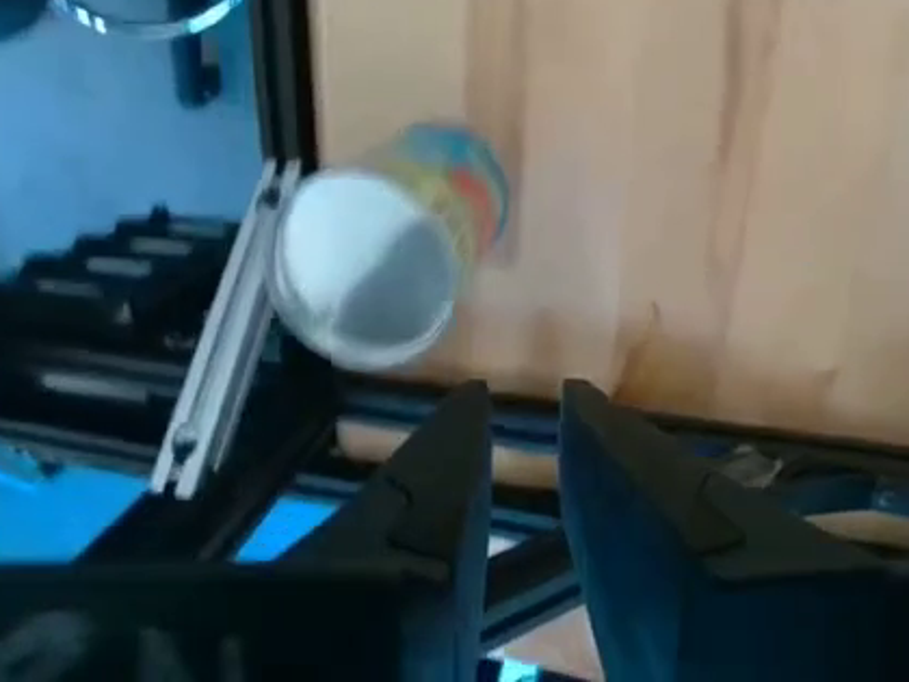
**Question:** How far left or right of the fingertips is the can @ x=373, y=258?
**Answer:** 4.2 cm to the left.

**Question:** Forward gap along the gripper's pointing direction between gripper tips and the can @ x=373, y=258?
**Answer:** Approximately 11.9 cm.

